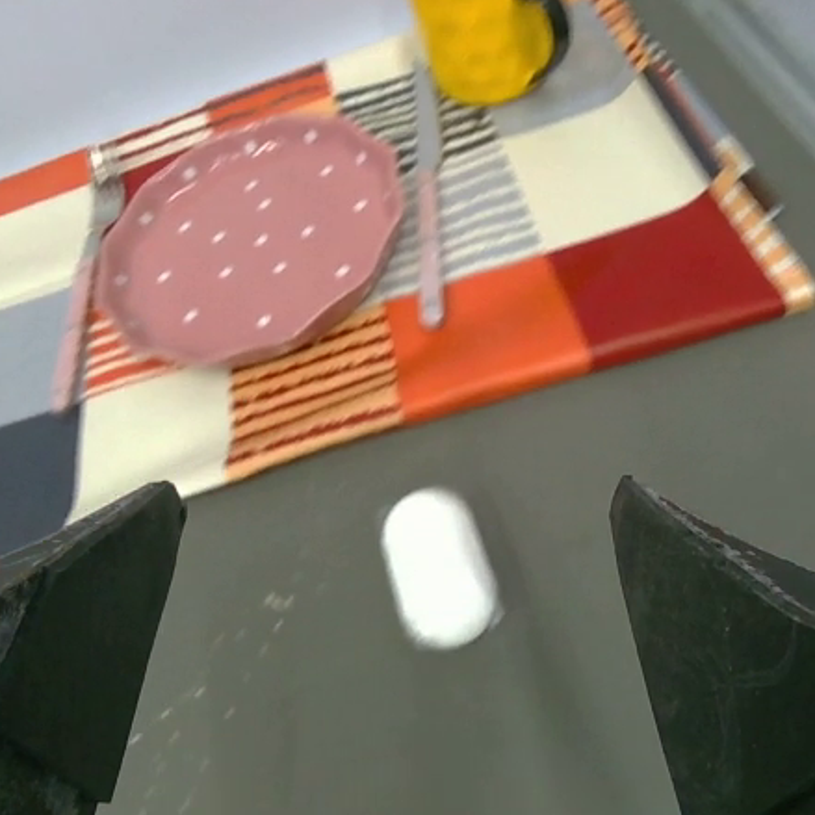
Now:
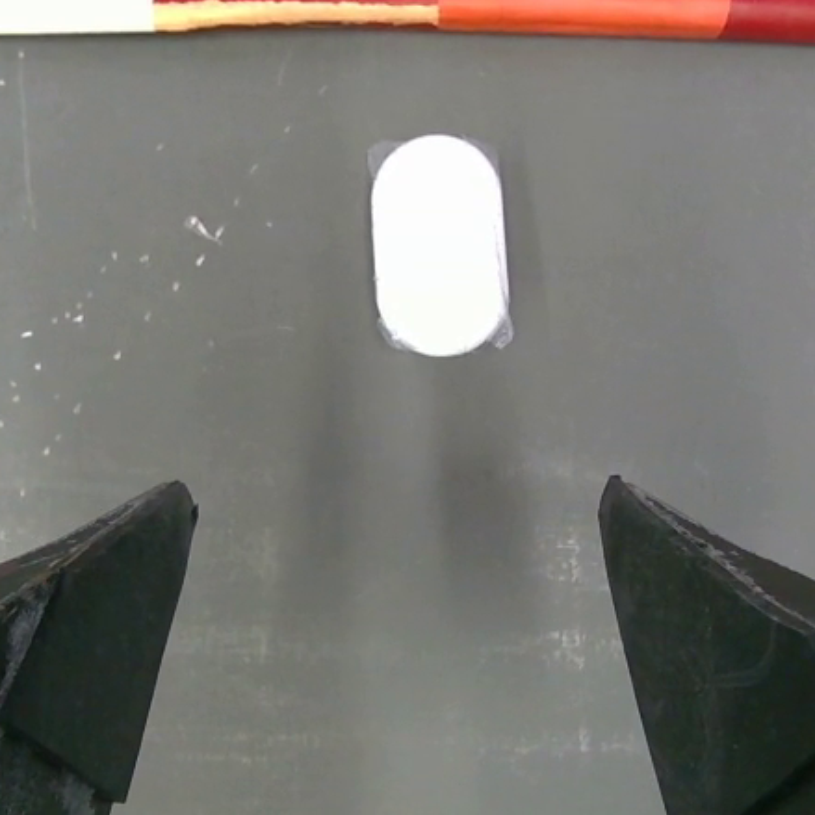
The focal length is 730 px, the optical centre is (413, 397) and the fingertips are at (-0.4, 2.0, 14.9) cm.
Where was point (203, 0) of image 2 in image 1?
[255, 455]
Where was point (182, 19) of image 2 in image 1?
[243, 470]
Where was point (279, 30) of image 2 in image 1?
[304, 459]
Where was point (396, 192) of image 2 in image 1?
[401, 533]
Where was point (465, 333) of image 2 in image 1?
[472, 623]
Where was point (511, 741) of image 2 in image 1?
out of view
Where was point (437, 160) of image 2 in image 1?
[423, 506]
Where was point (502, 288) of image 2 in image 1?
[491, 583]
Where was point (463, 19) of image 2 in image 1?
[418, 415]
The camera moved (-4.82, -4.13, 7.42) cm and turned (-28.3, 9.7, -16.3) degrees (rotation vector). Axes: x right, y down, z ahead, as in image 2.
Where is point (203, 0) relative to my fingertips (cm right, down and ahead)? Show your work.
In image 1: (255, 455)
Lens distortion: small
Corrected for the turn = (255, 455) rotated by (28.3, -9.7, 16.3) degrees = (139, -6)
Parallax in x = 139 − 203 = -64 px
Pixels from centre = 139 − 413 = -274 px
Depth = (focal length × move right − pixels from centre × move ahead) ÷ parallax = (730 × (-4.82) − (-274) × 7.42) ÷ (-64) = (-3518.6 − (-2033.08)) ÷ (-64) = -1485.52 ÷ (-64) = 23.2 cm
Right of the camera ≈ -6.8 cm
Down from the camera ≈ -12.7 cm
From the fingertips = (right, down, depth) − fingertips = (-6.8, -12.7, 23.2) − (-0.4, 2.0, 14.9) = (-6.4, -14.7, 8.3) cm
Between the fingers? no
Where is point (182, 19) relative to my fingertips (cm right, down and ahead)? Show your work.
In image 1: (243, 470)
Lens distortion: small
Corrected for the turn = (243, 470) rotated by (28.3, -9.7, 16.3) degrees = (122, 8)
Parallax in x = 122 − 182 = -60 px
Pixels from centre = 122 − 413 = -291 px
Depth = (focal length × move right − pixels from centre × move ahead) ÷ parallax = (730 × (-4.82) − (-291) × 7.42) ÷ (-60) = (-3518.6 − (-2159.22)) ÷ (-60) = -1359.38 ÷ (-60) = 22.7 cm
Right of the camera ≈ -7.3 cm
Down from the camera ≈ -11.9 cm
From the fingertips = (right, down, depth) − fingertips = (-7.3, -11.9, 22.7) − (-0.4, 2.0, 14.9) = (-6.9, -13.9, 7.8) cm
Between the fingers? no
